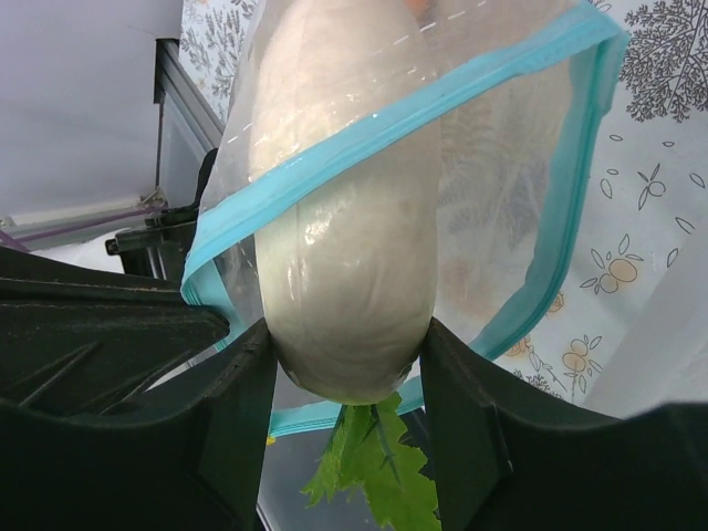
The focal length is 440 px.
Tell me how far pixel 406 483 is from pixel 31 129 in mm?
646

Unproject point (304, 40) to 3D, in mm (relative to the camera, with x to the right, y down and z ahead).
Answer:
(-12, -56, 104)

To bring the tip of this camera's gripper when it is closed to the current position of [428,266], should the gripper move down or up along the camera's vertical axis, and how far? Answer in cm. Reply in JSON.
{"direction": "up", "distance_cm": 2.0}

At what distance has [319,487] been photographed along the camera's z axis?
162mm

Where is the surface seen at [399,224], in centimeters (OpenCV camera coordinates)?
(1.1, -1.2, 10.9)

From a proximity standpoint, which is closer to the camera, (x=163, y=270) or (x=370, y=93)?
(x=370, y=93)

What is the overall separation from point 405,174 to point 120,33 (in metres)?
0.584

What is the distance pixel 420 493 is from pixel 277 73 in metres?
0.141

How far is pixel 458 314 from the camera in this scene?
0.983 ft

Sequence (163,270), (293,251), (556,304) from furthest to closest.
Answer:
(163,270), (556,304), (293,251)

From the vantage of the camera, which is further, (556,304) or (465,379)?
(556,304)

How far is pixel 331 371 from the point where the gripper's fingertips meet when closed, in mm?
28

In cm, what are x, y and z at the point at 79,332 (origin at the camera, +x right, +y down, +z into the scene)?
(-7.7, 1.7, 12.1)

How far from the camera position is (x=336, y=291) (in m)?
0.111

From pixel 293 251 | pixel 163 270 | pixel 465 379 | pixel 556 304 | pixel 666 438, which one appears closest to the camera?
pixel 666 438

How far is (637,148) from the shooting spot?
19.4cm

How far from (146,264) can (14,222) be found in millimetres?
409

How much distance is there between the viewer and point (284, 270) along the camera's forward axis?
0.373 feet

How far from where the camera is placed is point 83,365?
0.128 m

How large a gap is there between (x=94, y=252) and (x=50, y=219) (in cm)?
37.6

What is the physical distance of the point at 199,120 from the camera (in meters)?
0.542

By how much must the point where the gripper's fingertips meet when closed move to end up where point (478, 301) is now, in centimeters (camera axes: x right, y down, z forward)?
(8.2, 0.1, 13.5)

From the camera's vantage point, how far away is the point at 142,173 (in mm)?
706

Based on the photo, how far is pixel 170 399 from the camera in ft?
0.257

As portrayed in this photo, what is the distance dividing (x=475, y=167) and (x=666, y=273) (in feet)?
0.375

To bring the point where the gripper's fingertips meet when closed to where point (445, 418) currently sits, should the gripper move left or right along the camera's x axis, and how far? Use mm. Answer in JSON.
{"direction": "right", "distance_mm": 22}

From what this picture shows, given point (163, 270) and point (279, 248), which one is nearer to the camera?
point (279, 248)
